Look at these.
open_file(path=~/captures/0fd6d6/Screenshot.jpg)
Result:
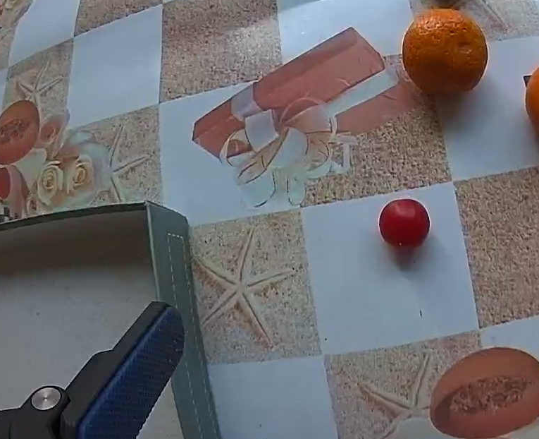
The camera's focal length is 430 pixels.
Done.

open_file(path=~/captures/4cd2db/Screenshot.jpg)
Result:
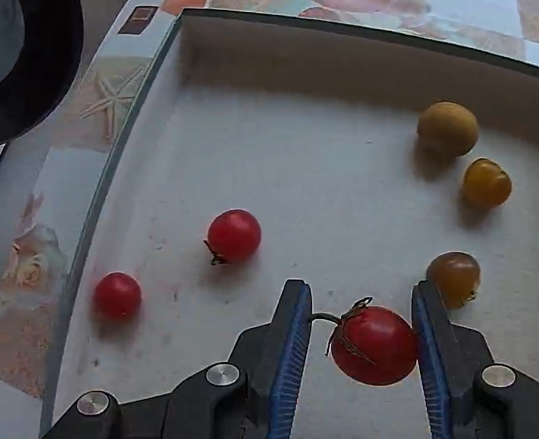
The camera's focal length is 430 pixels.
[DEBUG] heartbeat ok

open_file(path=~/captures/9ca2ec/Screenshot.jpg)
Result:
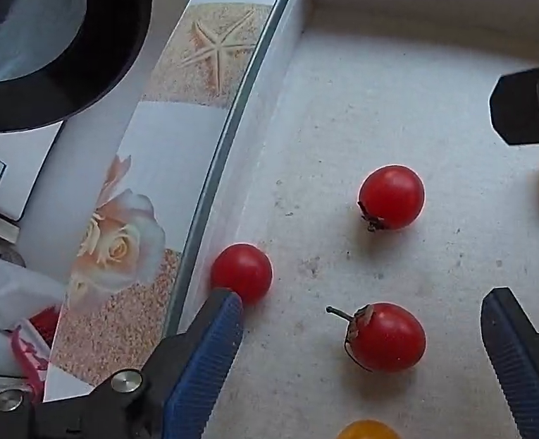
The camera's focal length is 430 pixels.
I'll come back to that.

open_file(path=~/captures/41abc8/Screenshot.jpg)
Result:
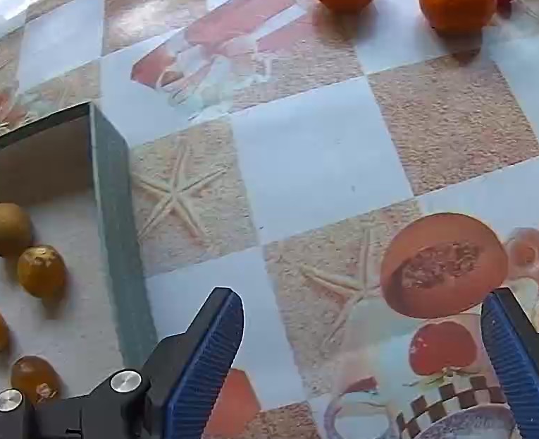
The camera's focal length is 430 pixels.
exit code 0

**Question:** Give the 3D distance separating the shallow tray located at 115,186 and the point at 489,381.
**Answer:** 170 mm

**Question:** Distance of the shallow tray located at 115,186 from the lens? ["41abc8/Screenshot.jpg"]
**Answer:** 175 mm

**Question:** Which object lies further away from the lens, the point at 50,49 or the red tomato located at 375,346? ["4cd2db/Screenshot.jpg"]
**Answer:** The point at 50,49

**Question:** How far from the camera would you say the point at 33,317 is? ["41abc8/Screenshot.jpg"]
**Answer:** 183 mm

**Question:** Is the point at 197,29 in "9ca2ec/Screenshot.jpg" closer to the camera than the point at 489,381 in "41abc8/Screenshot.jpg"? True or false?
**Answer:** False

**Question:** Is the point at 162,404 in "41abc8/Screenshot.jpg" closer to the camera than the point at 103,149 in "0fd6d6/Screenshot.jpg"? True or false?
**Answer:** True

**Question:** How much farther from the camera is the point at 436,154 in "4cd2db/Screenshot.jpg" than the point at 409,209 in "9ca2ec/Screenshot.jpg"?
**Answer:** 59 mm

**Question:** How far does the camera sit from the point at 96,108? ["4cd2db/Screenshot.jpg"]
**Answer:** 228 mm

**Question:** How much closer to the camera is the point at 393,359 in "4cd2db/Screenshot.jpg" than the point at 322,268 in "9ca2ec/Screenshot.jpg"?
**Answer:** 46 mm

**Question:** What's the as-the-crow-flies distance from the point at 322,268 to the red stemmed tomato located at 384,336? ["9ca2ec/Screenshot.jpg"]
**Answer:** 38 mm

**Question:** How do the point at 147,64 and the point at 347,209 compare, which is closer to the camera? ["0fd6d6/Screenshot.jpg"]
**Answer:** The point at 347,209

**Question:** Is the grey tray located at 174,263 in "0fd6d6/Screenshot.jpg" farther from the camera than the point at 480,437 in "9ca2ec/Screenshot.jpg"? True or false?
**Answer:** True

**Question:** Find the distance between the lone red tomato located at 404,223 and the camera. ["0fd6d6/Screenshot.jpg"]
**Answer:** 161 mm

